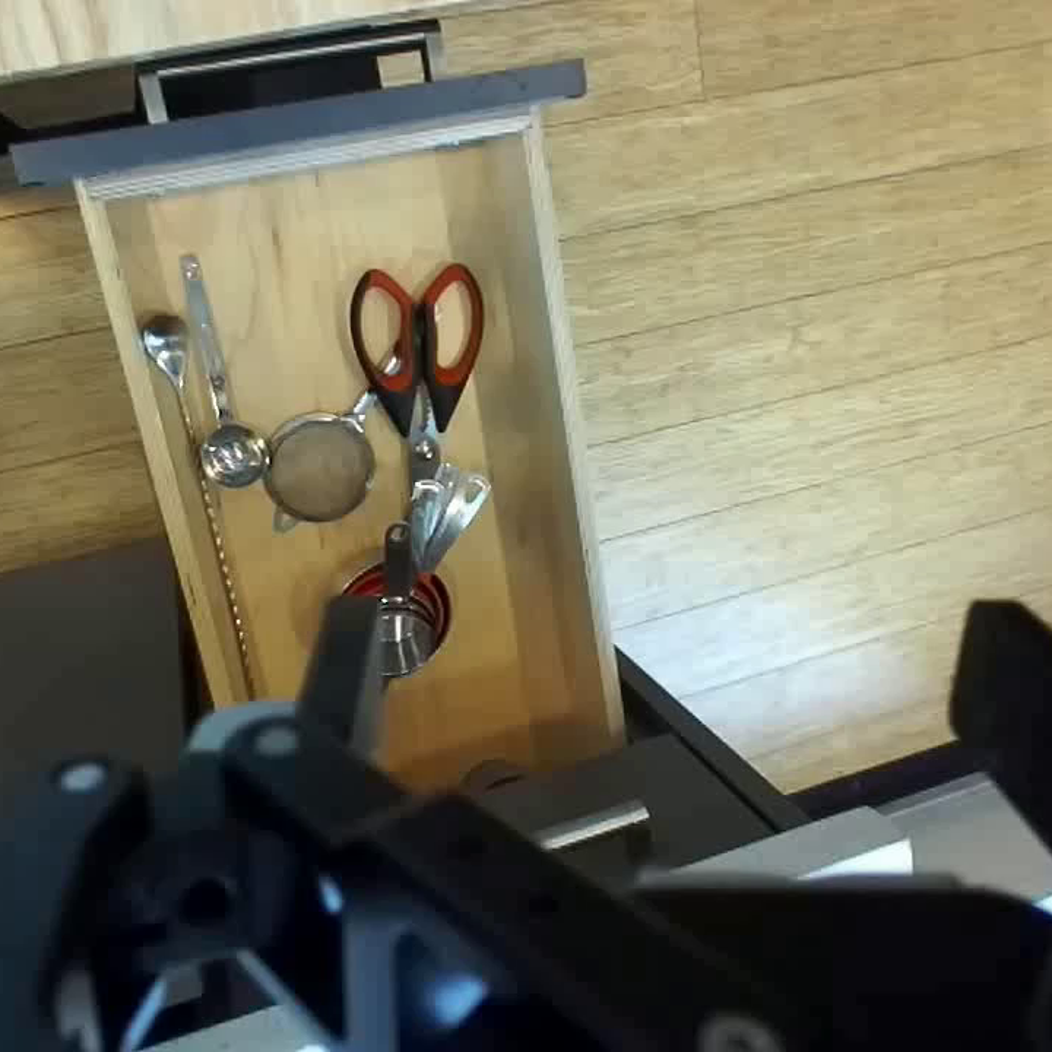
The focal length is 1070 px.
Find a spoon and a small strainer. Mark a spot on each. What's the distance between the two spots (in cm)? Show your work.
Spoon: pixel (234, 455), depth ≈ 70.5 cm
Small strainer: pixel (319, 477), depth ≈ 72.9 cm
Gap across the image ≈ 5.4 cm
Depth gap = 72.9 − 70.5 = 2.4 cm
Distance = √(gap across the image² + depth gap²) = √(5.4² + 2.4²) = 5.9 cm
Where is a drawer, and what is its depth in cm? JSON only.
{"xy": [306, 192], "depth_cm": 69.1}
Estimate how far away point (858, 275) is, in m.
1.558
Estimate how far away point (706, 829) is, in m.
0.725
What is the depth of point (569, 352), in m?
0.699
